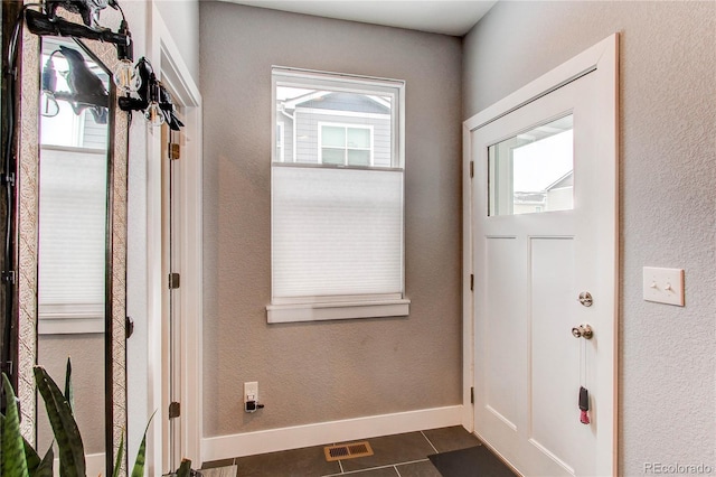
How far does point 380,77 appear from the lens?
7.41ft

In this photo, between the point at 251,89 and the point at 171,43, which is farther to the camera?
the point at 251,89

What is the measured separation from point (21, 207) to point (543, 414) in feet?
6.92

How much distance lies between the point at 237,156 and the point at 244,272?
0.69 metres

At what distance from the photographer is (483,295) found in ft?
7.20

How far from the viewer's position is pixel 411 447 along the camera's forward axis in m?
2.12

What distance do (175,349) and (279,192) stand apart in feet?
3.41

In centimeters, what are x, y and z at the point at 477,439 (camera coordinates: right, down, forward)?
(76, 128, 222)

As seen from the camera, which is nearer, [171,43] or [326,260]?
[171,43]

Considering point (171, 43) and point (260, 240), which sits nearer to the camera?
point (171, 43)

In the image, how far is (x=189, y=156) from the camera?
1.89 m

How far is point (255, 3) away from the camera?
2039mm

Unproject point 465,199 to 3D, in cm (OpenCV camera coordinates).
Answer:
(72, -26, 233)

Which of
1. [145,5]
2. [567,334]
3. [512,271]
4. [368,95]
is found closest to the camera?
[145,5]

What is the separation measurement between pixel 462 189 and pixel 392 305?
0.92 metres

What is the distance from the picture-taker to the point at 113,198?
3.14 feet

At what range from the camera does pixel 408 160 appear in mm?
2305

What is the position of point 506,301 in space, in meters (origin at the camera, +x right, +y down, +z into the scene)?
(0.85, 0.36, 2.00)

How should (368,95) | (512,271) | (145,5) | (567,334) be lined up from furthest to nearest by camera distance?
1. (368,95)
2. (512,271)
3. (567,334)
4. (145,5)

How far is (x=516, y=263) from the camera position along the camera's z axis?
6.27 ft

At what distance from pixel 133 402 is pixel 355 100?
197 centimetres

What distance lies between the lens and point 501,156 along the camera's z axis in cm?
206

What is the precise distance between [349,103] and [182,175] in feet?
3.64
